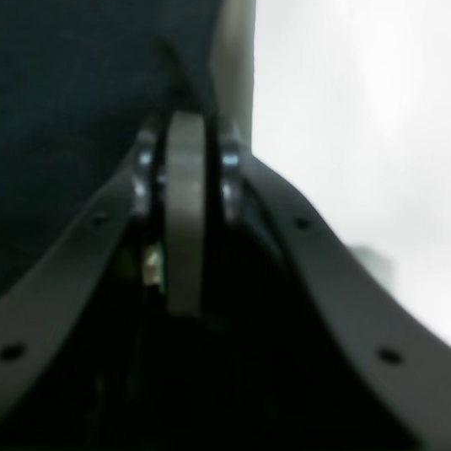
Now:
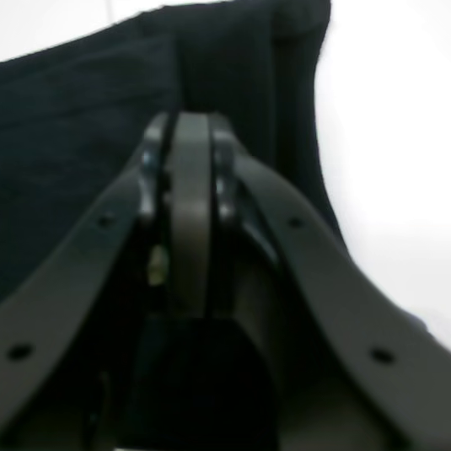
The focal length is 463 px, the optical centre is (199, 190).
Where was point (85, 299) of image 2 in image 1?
on the gripper
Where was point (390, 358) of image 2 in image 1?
on the gripper
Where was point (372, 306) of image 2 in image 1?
on the gripper
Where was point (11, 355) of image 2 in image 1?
on the gripper
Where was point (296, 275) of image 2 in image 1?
on the gripper
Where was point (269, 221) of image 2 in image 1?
on the gripper
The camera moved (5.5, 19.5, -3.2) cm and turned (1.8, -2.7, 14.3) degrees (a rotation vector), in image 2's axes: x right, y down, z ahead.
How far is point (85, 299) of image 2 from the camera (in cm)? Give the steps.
Same point in image 1: it moves with the camera, so can't triangulate
Depth ~ 6.7 cm
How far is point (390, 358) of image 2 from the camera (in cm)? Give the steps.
Same point in image 1: it moves with the camera, so can't triangulate
Depth ~ 5.8 cm
